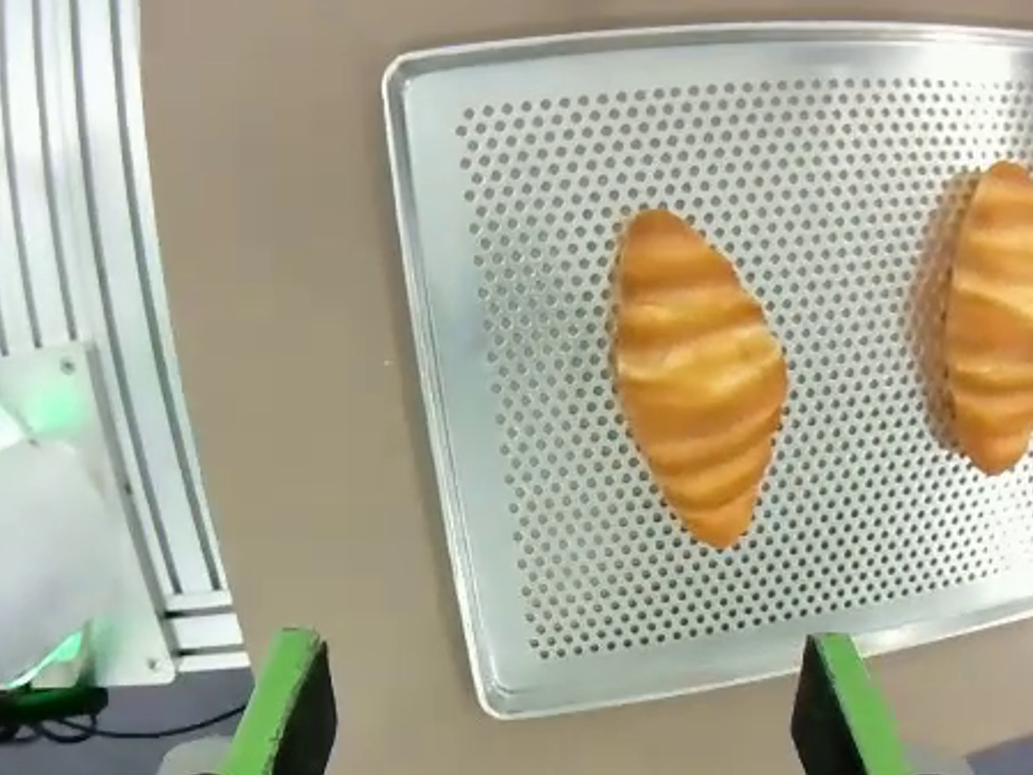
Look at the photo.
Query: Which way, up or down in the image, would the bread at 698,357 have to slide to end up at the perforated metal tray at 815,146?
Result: up
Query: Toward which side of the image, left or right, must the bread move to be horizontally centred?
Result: left
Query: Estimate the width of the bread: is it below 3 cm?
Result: no
